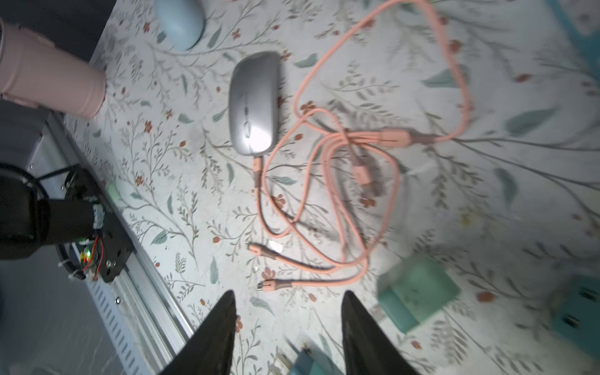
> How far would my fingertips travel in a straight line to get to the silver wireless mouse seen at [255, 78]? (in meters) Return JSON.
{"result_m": 0.205}
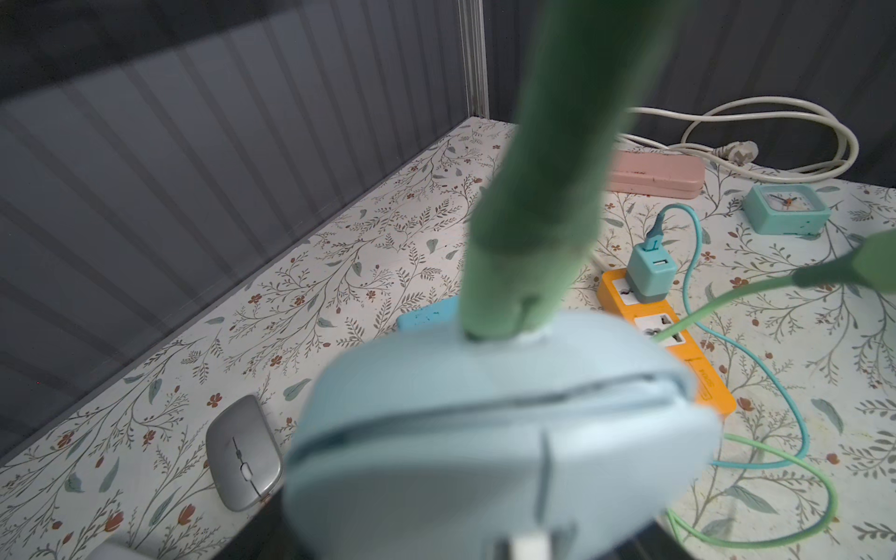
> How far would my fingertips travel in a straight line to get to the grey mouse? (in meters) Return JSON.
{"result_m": 0.302}
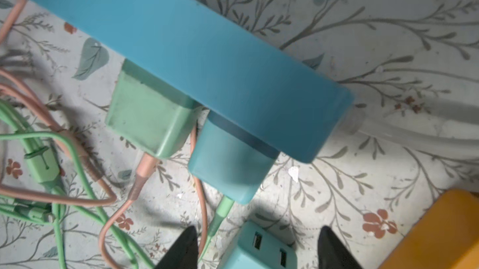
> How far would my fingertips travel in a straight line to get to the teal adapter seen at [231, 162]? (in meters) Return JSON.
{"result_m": 0.037}
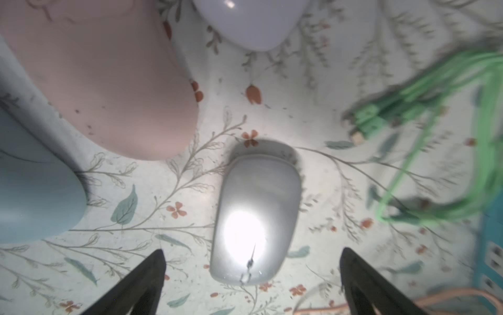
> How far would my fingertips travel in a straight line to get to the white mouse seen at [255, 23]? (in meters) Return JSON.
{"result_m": 0.110}
